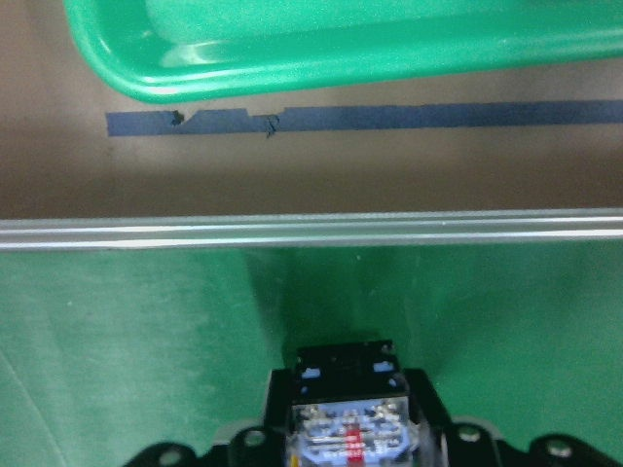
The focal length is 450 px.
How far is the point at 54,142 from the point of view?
0.635 ft

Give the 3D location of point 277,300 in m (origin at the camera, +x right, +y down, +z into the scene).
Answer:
(-0.011, 0.021, 0.145)

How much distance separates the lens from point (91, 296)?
143 millimetres

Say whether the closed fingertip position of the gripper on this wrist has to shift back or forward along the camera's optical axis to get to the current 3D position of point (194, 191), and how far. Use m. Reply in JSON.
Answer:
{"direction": "forward", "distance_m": 0.043}

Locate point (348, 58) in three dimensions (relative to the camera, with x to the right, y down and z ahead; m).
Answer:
(0.012, -0.062, 0.160)

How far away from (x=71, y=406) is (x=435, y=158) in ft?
0.570

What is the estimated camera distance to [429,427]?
0.375 feet

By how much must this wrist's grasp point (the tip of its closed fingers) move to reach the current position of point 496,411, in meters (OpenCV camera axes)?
(0.055, 0.007, 0.005)

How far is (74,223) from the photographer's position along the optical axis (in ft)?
0.499

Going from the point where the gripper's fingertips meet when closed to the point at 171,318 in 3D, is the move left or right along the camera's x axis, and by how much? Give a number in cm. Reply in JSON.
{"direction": "left", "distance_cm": 5.8}

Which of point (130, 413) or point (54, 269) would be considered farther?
point (130, 413)

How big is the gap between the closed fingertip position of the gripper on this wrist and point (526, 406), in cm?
6.6

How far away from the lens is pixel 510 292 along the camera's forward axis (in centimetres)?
14.7

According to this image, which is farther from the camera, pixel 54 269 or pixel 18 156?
pixel 18 156

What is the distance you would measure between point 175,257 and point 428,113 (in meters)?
0.122

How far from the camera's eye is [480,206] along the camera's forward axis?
0.210 metres

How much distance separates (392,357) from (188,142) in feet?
0.404

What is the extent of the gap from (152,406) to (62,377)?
0.031 meters

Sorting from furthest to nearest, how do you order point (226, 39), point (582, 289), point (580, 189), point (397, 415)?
point (580, 189) → point (226, 39) → point (582, 289) → point (397, 415)

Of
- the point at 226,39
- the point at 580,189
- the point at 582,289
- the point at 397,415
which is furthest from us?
the point at 580,189

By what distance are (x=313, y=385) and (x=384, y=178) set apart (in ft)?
0.341

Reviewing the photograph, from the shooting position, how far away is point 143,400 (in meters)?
0.160

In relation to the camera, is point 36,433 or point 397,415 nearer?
point 397,415

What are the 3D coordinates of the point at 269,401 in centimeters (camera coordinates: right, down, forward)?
(-1.2, 4.7, 12.7)

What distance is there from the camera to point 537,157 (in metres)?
0.203

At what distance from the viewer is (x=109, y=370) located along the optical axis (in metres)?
0.154

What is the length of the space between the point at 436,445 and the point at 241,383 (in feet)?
0.240
